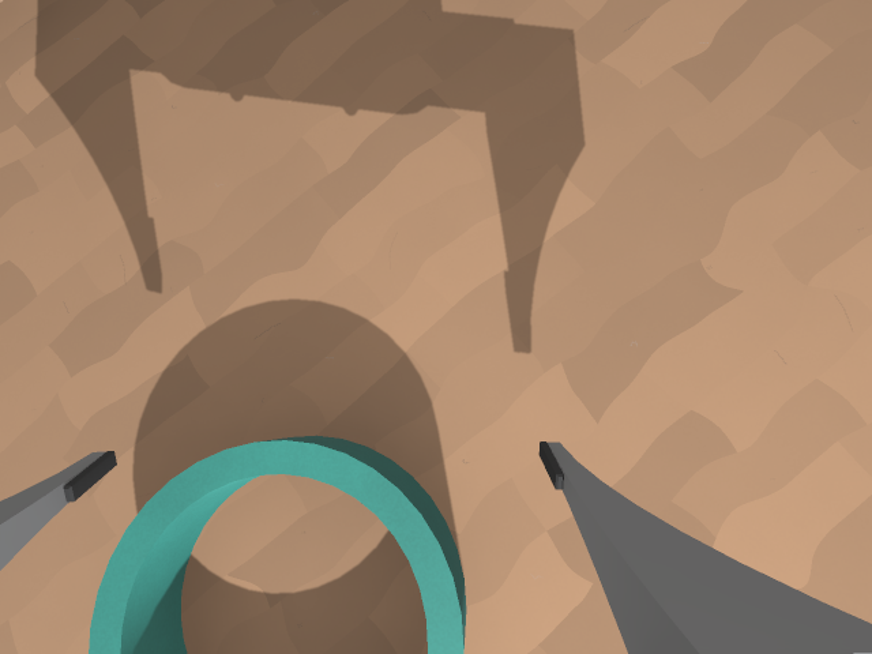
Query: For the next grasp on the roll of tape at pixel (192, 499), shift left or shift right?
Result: left
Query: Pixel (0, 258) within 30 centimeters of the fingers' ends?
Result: yep
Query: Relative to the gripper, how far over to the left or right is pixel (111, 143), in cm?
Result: left by 8.7
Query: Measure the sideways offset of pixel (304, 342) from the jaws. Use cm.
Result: left by 1.4
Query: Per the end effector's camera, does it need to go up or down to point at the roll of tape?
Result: down
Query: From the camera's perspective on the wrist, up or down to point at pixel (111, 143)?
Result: up
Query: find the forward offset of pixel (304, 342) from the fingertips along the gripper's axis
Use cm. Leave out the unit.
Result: 3.6
